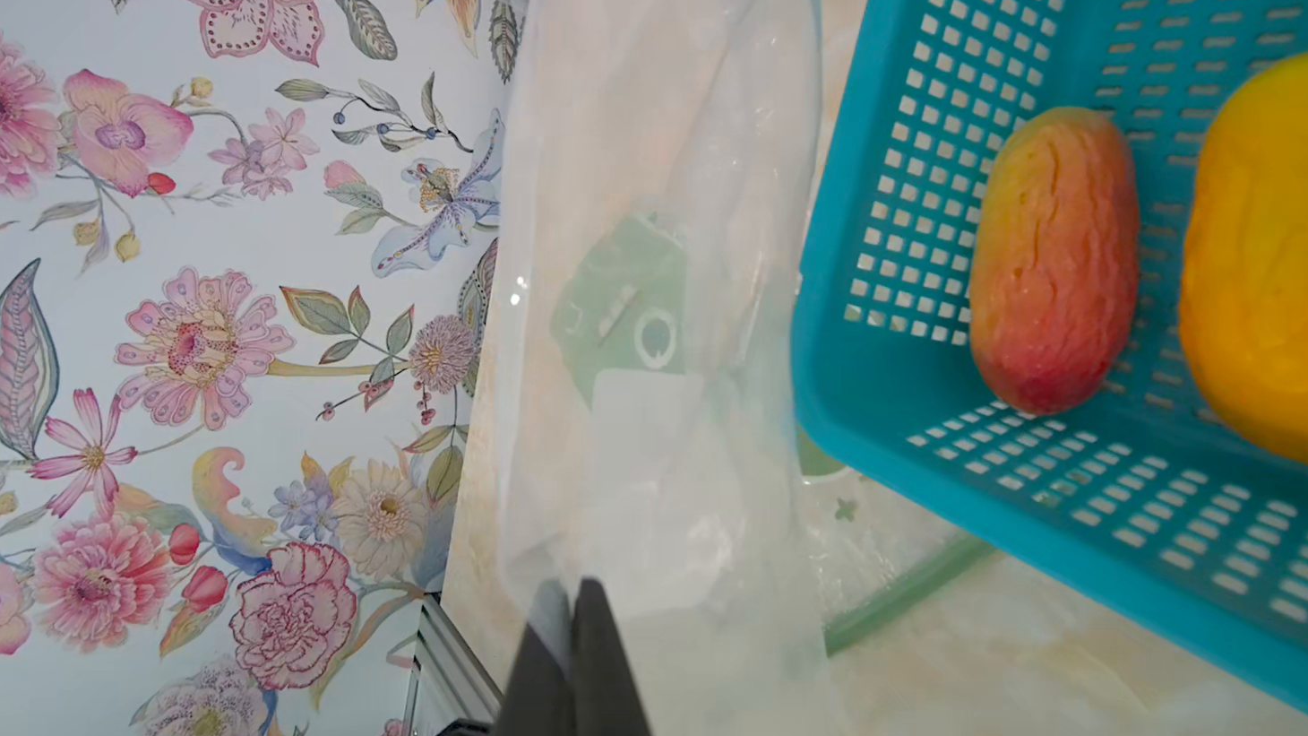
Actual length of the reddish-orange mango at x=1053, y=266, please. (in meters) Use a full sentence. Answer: The longest side of the reddish-orange mango at x=1053, y=266 is approximately 0.114 meters.
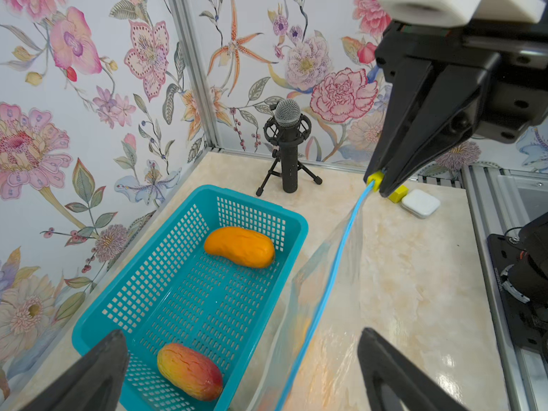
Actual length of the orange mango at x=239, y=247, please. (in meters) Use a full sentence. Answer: The longest side of the orange mango at x=239, y=247 is approximately 0.146 meters.
